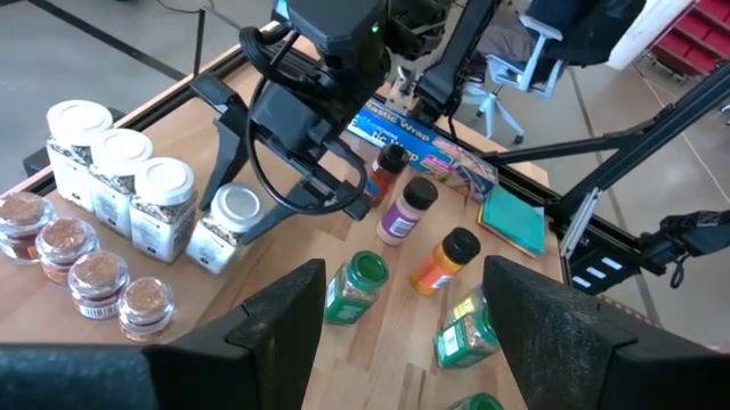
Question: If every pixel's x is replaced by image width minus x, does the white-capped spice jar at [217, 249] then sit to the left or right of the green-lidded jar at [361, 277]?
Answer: Right.

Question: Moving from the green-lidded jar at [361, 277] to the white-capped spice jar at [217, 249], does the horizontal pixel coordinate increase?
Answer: No.

